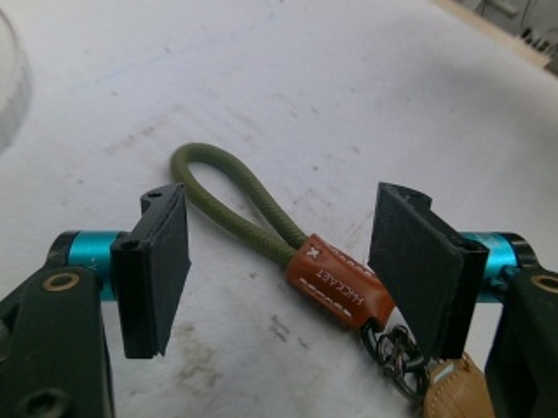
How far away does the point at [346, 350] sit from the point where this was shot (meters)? 0.14 m
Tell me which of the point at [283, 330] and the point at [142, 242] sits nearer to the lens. The point at [142, 242]
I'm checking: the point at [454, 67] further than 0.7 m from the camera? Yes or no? No
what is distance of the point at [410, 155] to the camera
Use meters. 0.22 m
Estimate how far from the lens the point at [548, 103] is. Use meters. 0.33 m
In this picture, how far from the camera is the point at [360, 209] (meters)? 0.18 m
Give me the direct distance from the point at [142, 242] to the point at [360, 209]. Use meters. 0.13 m
